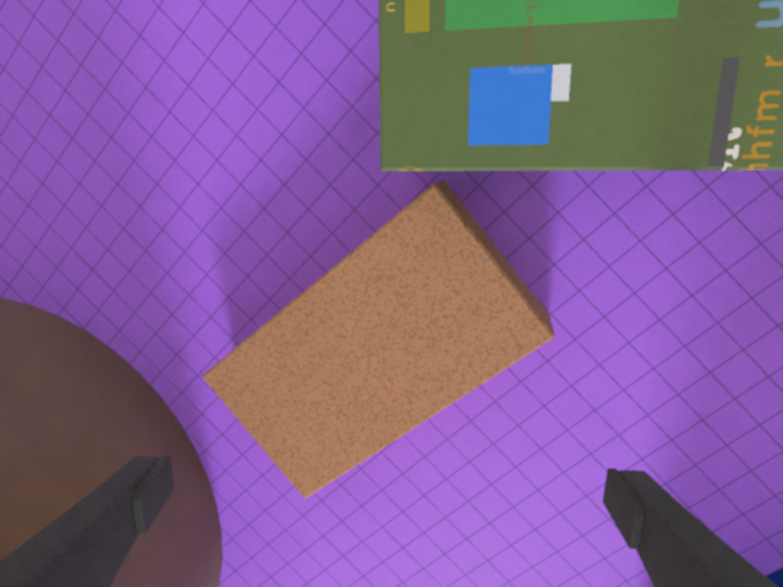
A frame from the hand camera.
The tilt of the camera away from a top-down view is 19°.
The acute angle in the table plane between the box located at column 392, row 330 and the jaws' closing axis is 41°.
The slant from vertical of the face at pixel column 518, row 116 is 90°.
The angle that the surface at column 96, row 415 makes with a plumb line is 8°.
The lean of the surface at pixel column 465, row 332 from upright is 90°.
